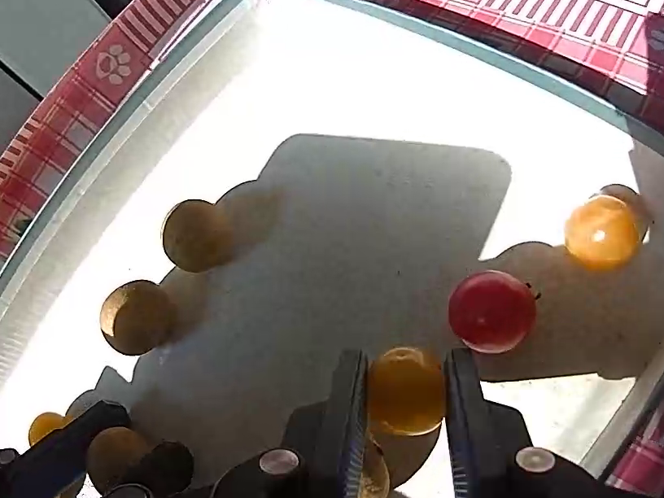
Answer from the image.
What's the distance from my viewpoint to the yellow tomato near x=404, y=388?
11.7 centimetres.
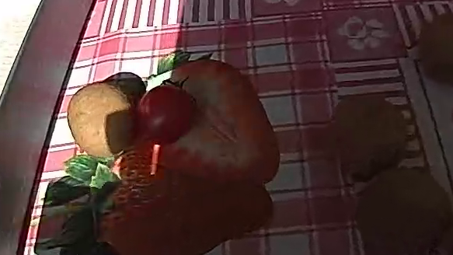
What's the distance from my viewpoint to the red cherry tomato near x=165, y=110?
15.1 centimetres.
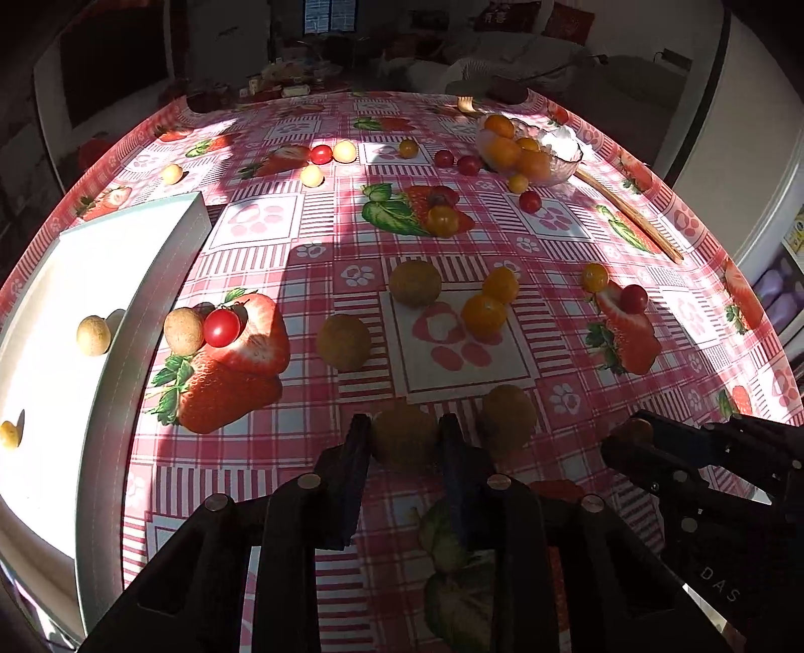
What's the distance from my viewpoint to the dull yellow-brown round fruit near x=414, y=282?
15.2 centimetres.
